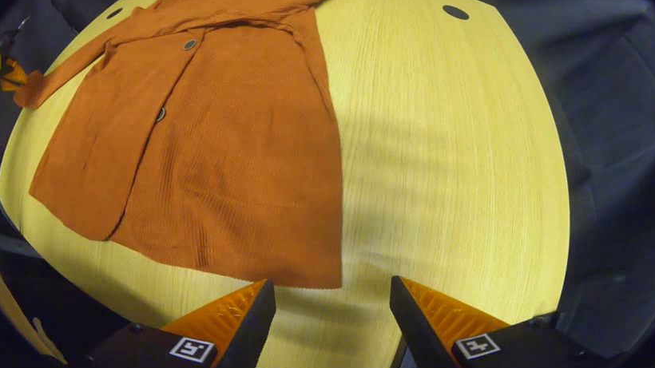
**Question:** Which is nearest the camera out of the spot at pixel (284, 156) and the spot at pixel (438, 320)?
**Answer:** spot at pixel (438, 320)

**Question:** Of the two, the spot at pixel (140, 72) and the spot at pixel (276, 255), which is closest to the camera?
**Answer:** spot at pixel (276, 255)

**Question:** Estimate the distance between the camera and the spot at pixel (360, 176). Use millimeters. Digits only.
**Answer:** 235

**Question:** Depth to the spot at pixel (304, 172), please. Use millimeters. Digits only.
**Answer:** 229

